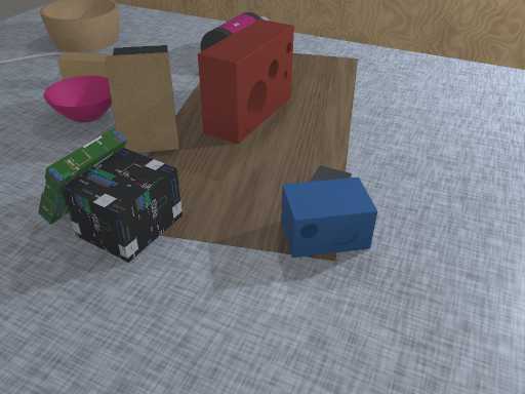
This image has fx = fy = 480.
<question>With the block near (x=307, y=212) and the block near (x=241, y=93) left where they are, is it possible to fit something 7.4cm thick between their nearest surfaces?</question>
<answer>yep</answer>
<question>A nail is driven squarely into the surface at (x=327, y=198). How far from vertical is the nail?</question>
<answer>0 degrees</answer>
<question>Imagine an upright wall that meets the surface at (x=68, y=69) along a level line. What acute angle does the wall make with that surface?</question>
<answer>0 degrees</answer>
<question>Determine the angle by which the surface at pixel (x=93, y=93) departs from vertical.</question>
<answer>39 degrees</answer>
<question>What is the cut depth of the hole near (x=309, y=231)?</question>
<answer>1.5cm</answer>
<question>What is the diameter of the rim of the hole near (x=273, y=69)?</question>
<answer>2.7cm</answer>
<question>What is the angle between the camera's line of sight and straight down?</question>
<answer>52 degrees</answer>
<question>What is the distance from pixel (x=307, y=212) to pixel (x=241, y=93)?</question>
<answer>21.1cm</answer>
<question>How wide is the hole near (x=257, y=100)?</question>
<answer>5.1cm</answer>
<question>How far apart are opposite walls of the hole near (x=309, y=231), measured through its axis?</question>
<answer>1.7cm</answer>
